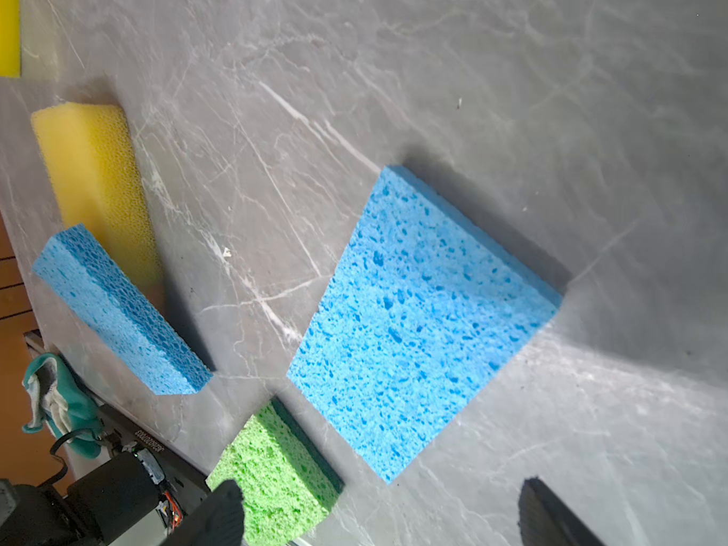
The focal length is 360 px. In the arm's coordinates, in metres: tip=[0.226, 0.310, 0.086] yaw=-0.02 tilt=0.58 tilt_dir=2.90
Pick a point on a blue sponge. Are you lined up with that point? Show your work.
Blue sponge: pixel (433, 306)
Going straight down, the gripper lands at: (457, 383)
Error right in the image ≈ -0.012 m
Error up in the image ≈ 0.028 m
Image right, in the arm's axes = (cos(yaw), sin(yaw)) = (cos(-0.02), sin(-0.02)) = (1.000, -0.020)
Image up, in the arm's axes = (-sin(yaw), cos(yaw)) = (0.020, 1.000)
Move = error right * image right + error up * image up = -0.012 * (1.000, -0.020) + 0.028 * (0.020, 1.000) = (-0.011, 0.028) m
Target = tip + move = (0.226, 0.310) + (-0.011, 0.028) = (0.215, 0.338) m
Distance to move = sqrt((-0.011)^2 + 0.028^2) = 0.030 m
Lined up (within 0.02 m)? 0.030 >= 0.02, so no
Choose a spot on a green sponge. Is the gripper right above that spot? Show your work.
Green sponge: pixel (291, 483)
Going straight down, the gripper lands at: (457, 383)
Error right in the image ≈ -0.094 m
Error up in the image ≈ -0.094 m
Image right, in the arm's axes = (cos(yaw), sin(yaw)) = (cos(-0.02), sin(-0.02)) = (1.000, -0.020)
Image up, in the arm's axes = (-sin(yaw), cos(yaw)) = (0.020, 1.000)
Move = error right * image right + error up * image up = -0.094 * (1.000, -0.020) + (-0.094) * (0.020, 1.000) = (-0.096, -0.092) m
Target = tip + move = (0.226, 0.310) + (-0.096, -0.092) = (0.130, 0.218) m
Distance to move = sqrt((-0.096)^2 + (-0.092)^2) = 0.133 m
Lined up (within 0.02 m)? 0.133 >= 0.02, so no
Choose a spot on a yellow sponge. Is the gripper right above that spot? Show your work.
Yellow sponge: pixel (81, 133)
Going straight down, the gripper lands at: (457, 383)
Error right in the image ≈ -0.235 m
Error up in the image ≈ 0.090 m
Image right, in the arm's axes = (cos(yaw), sin(yaw)) = (cos(-0.02), sin(-0.02)) = (1.000, -0.020)
Image up, in the arm's axes = (-sin(yaw), cos(yaw)) = (0.020, 1.000)
Move = error right * image right + error up * image up = -0.235 * (1.000, -0.020) + 0.090 * (0.020, 1.000) = (-0.233, 0.095) m
Target = tip + move = (0.226, 0.310) + (-0.233, 0.095) = (-0.007, 0.405) m
Distance to move = sqrt((-0.233)^2 + 0.095^2) = 0.252 m
Lined up (within 0.02 m)? 0.252 >= 0.02, so no
